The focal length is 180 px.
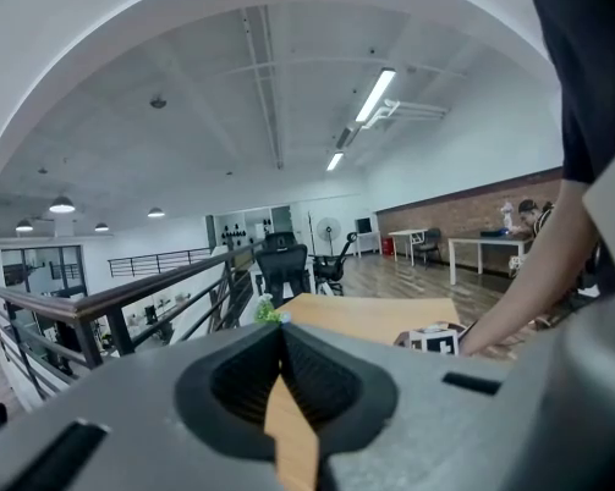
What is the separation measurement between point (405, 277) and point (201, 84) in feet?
15.562

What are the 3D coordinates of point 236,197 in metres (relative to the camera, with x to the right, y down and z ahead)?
(-2.003, -1.373, 4.856)

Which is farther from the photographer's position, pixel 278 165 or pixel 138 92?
pixel 278 165

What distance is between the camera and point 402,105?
221.8 centimetres

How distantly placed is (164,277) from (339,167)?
579.3 cm

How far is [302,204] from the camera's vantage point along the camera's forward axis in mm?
5231

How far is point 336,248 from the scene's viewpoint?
541.9cm

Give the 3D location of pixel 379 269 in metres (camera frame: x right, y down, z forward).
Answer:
(1.664, 0.558, 4.190)

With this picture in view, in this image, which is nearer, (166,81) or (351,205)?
(166,81)

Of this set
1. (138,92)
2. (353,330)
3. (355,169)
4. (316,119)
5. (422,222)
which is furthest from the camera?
(355,169)

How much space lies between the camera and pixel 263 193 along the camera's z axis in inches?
196.59

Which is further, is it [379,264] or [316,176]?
[316,176]

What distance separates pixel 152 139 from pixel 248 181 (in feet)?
9.500

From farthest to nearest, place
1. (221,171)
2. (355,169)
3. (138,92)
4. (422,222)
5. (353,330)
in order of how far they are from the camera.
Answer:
(355,169)
(221,171)
(422,222)
(138,92)
(353,330)

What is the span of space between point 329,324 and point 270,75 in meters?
2.951

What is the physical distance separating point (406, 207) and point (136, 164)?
7008mm

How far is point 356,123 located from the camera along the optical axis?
276.9 centimetres

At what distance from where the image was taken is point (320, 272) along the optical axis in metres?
2.946

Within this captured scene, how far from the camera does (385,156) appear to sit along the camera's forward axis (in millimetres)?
4653

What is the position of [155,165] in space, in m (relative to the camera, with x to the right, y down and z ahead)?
(-3.819, -2.019, 3.479)

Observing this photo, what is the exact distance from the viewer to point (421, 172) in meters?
3.563

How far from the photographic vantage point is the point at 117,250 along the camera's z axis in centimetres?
410.5

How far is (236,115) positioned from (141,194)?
442.1 cm
